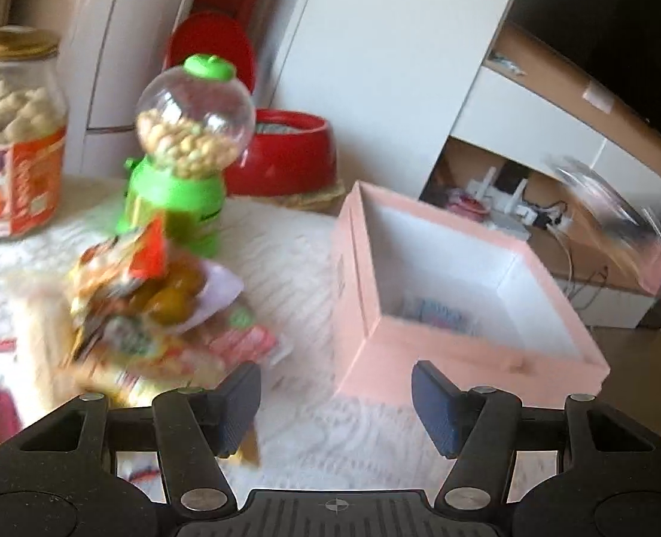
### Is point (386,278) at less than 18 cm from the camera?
no

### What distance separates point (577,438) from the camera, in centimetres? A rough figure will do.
7

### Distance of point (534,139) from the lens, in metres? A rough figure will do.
1.10

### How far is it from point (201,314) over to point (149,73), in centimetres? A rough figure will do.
57

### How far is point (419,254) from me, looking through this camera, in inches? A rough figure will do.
18

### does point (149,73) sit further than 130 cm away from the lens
no

